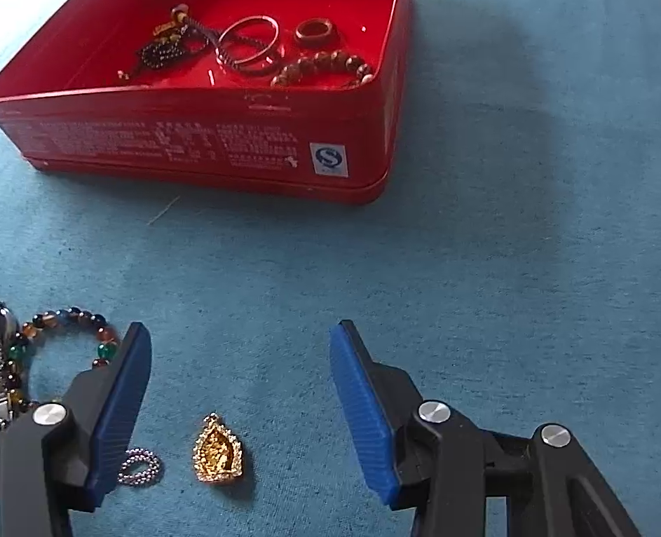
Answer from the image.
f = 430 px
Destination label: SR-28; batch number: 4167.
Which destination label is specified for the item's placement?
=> SR-28
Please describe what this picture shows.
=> The picture shows a gripper with open jaws above a blue cloth on which several pieces of jewellery lie, with a red container holding further jewellery behind them.
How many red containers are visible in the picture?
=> There is one red container.
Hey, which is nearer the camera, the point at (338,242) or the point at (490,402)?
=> The point at (490,402)
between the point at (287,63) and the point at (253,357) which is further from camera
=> The point at (287,63)
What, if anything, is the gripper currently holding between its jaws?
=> The gripper is not holding anything between its jaws.
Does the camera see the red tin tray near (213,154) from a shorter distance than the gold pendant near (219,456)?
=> Nope
